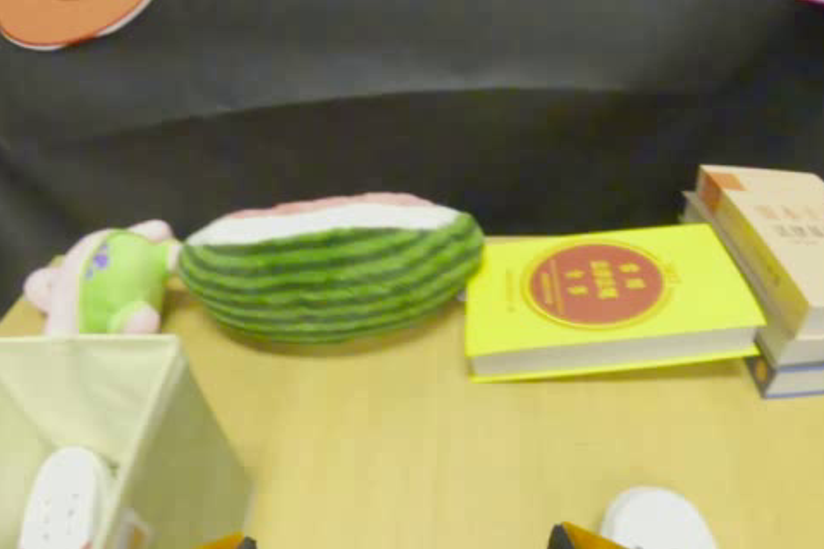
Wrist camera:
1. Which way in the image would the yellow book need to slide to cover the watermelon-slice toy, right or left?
left
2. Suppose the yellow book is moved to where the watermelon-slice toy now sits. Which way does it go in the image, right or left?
left
